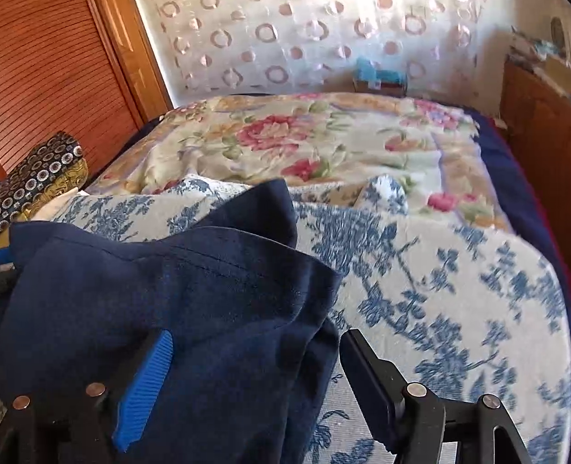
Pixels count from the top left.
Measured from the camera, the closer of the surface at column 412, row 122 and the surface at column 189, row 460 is the surface at column 189, row 460.
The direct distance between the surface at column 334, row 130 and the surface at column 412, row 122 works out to 32.4 centimeters.
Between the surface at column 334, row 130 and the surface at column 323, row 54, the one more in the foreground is the surface at column 334, row 130.
